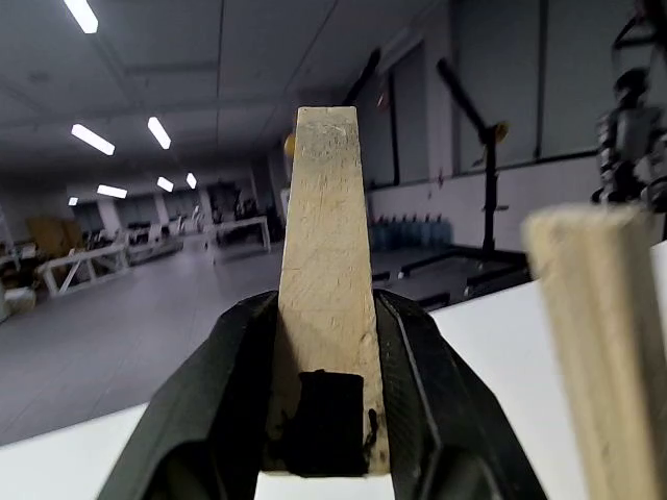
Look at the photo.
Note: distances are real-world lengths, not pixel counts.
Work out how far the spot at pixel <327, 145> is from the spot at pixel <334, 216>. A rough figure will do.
about 0.04 m

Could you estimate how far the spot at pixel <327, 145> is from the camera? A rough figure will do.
about 0.14 m

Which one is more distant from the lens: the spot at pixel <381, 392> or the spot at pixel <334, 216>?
the spot at pixel <334, 216>

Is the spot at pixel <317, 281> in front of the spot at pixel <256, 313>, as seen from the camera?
nope

